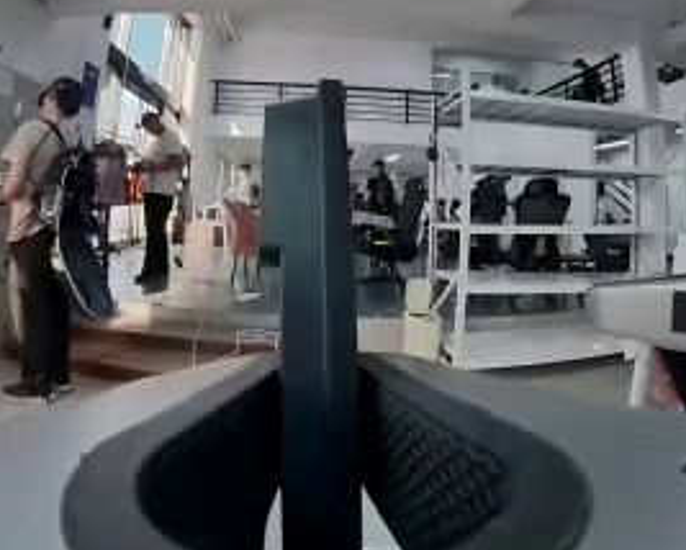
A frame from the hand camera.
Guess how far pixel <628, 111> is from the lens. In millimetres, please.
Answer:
Looks like 2215 millimetres.
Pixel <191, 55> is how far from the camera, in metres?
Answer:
Around 4.46 metres.
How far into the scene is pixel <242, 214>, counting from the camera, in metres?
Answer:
3.64 metres.
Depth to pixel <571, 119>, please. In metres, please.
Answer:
About 2.51 metres from the camera.
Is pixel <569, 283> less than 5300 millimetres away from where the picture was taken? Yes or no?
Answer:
Yes
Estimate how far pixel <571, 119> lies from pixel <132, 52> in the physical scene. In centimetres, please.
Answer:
roughly 474 centimetres
